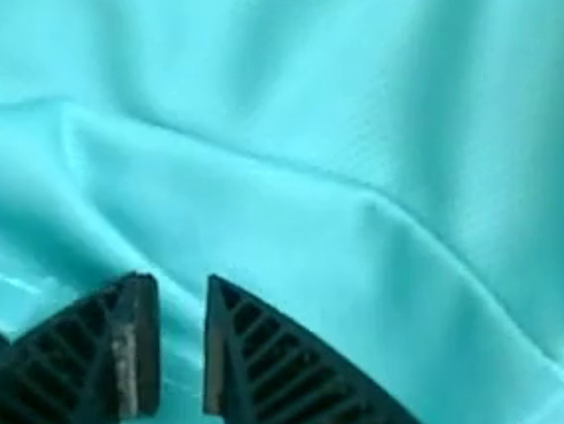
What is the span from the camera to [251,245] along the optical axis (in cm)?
14.0

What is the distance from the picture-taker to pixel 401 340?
14.6 cm

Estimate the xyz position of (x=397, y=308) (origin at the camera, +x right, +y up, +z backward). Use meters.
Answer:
(0.018, -0.015, -0.145)

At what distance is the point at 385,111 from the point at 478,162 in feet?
0.055

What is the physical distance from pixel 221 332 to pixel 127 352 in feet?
0.042

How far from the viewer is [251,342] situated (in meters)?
0.115

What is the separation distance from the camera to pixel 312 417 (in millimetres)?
101

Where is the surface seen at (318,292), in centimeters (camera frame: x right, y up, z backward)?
(0.6, -1.3, -14.3)

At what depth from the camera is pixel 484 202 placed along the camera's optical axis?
0.464 ft

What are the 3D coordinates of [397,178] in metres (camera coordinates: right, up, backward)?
(0.018, 0.005, -0.140)

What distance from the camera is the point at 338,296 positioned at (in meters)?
0.144

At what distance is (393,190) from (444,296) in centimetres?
1.9

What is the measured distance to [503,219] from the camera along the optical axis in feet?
0.467

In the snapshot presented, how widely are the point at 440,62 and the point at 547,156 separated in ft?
0.074

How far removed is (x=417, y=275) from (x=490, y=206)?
1.6cm

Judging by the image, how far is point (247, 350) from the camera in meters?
0.113

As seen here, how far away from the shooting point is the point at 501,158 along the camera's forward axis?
140 millimetres

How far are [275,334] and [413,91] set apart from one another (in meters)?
0.045
